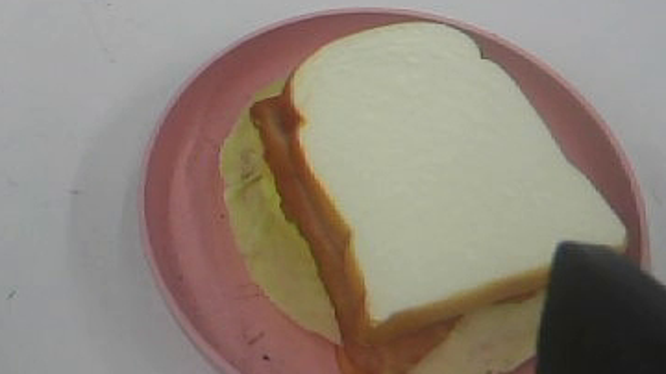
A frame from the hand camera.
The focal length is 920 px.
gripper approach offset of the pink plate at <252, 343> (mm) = 205
